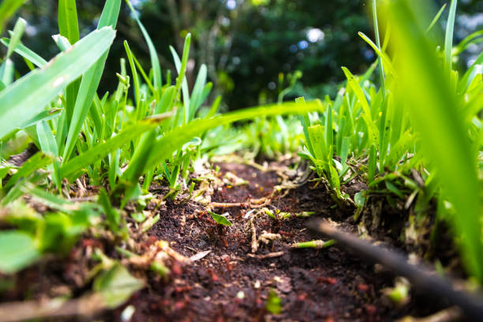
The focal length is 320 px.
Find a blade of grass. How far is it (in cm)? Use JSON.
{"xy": [215, 121], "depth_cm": 11.7}
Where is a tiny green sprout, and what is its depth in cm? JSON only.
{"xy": [313, 244], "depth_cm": 15.1}
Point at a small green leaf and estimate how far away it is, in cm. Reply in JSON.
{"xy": [116, 286], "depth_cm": 10.4}
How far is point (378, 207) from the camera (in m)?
0.15
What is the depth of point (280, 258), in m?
0.15
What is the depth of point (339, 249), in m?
0.15
